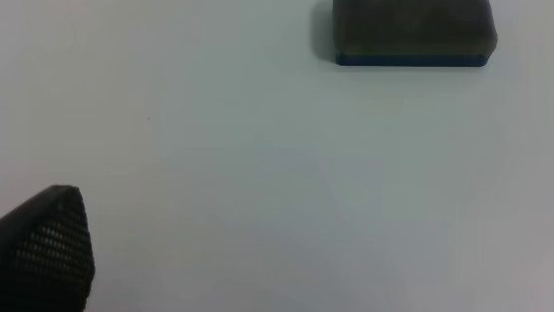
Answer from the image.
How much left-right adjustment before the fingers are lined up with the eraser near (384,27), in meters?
Probably 0.043m to the right.

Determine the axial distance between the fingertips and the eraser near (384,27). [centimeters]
29.5cm in the pointing direction.

